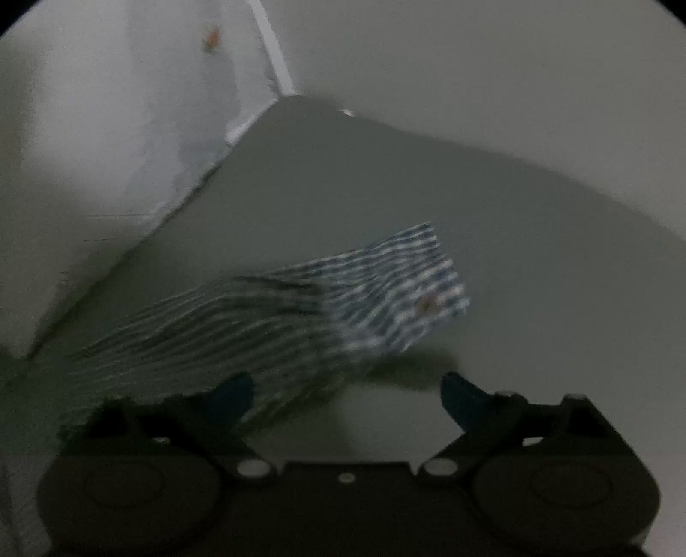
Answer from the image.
The distance between the lens and point <315, 214> is 33.1 centimetres.
The depth of point <89, 407> is 23.6 centimetres.
In terms of distance to the camera, between point <288, 240> and point <149, 152> the larger belongs to point <149, 152>.
